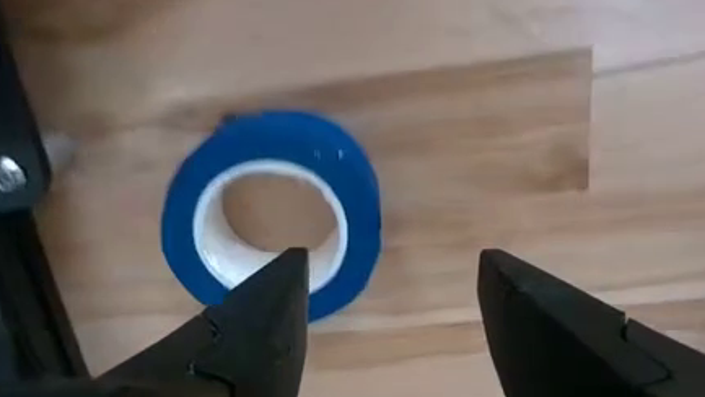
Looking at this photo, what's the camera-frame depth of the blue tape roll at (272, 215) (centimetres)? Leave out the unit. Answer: 17.4
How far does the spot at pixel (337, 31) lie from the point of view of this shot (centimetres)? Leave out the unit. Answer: 15.1
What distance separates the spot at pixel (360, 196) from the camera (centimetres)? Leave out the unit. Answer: 14.4
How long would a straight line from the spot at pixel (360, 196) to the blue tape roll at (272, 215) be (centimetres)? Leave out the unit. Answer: 4.2
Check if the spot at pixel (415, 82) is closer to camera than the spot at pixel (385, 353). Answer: Yes
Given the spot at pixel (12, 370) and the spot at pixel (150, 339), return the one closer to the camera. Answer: spot at pixel (12, 370)
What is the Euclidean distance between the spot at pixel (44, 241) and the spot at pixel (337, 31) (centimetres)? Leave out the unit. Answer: 12.1
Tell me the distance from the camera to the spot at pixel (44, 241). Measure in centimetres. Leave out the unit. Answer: 17.7
